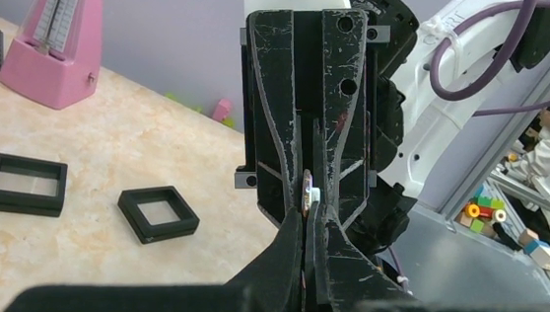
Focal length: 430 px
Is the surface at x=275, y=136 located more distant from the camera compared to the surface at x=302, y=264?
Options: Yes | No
Yes
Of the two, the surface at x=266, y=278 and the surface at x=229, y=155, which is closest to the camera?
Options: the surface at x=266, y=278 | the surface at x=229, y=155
the surface at x=266, y=278
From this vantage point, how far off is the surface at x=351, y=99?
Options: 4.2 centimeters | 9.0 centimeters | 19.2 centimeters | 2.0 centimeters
19.2 centimeters
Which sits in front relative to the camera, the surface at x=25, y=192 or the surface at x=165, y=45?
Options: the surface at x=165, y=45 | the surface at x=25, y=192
the surface at x=25, y=192
